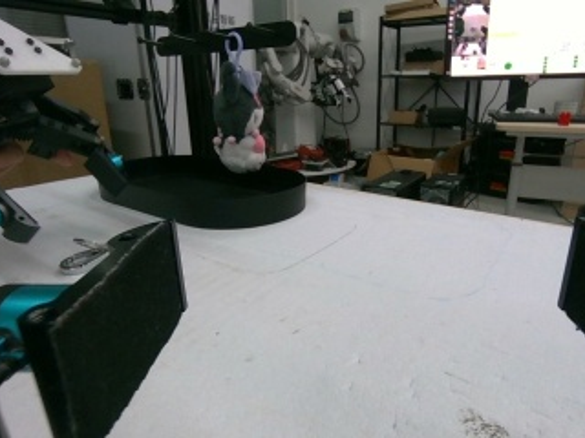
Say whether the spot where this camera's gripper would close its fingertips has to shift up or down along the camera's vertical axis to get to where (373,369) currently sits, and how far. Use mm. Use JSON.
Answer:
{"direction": "down", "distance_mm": 69}

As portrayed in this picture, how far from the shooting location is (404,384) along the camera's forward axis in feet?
0.603

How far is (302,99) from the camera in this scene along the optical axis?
2800 millimetres

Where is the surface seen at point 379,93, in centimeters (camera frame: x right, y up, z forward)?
(67.5, 96.7, 301.5)

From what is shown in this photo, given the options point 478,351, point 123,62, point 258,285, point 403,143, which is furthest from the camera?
point 403,143

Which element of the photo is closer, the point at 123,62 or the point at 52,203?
the point at 52,203

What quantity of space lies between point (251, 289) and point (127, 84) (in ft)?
7.190

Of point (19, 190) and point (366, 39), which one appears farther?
point (366, 39)

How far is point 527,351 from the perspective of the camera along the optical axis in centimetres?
19.8

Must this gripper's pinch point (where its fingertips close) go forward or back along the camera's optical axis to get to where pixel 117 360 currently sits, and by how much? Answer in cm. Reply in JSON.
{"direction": "back", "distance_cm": 4.1}

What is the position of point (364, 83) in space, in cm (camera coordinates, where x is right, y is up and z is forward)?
(61.2, 114.4, 329.0)

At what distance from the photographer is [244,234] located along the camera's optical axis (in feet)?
1.245

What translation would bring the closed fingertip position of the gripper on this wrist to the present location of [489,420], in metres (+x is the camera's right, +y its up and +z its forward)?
(0.064, -0.079, 0.049)

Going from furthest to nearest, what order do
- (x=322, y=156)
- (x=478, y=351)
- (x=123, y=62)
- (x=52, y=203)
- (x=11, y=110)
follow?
(x=322, y=156), (x=123, y=62), (x=52, y=203), (x=11, y=110), (x=478, y=351)

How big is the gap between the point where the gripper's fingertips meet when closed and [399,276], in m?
0.188

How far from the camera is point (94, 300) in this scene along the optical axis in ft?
0.211

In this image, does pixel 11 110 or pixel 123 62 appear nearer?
pixel 11 110

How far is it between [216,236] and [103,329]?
315 millimetres

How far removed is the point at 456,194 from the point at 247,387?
173.9 cm

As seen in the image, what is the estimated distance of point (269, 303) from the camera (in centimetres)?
25.9

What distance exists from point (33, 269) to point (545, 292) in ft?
1.236

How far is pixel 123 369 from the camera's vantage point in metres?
0.071

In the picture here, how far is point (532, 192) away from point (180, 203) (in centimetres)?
170.9

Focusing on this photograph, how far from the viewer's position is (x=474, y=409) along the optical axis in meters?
0.166

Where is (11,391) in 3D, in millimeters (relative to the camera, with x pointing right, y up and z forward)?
(-131, -81, 198)

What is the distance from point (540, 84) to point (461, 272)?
2894 mm

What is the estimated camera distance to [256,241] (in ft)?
1.186
